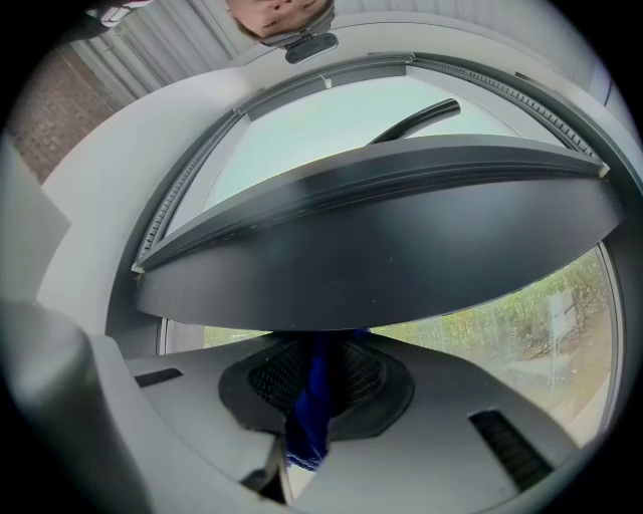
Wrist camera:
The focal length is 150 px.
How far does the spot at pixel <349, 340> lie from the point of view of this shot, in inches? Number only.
3.4
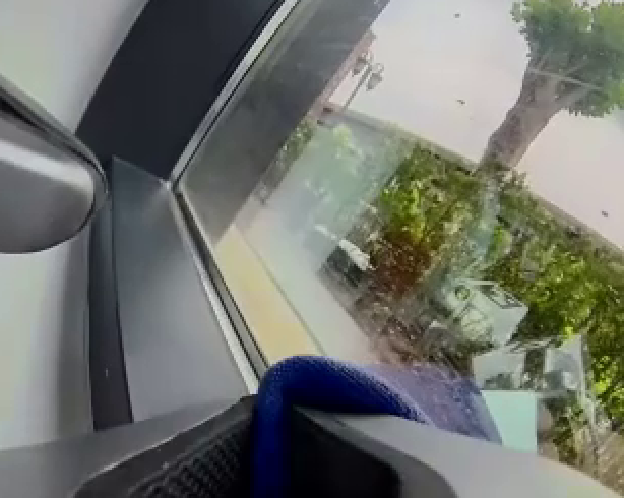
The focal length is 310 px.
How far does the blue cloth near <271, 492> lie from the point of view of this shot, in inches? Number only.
3.6
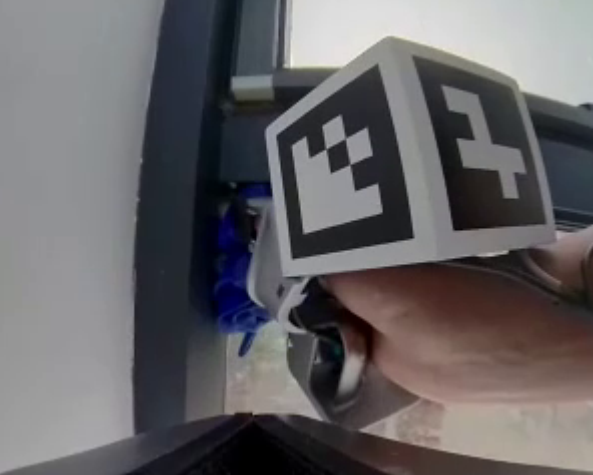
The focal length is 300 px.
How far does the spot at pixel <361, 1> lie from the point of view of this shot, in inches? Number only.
12.1
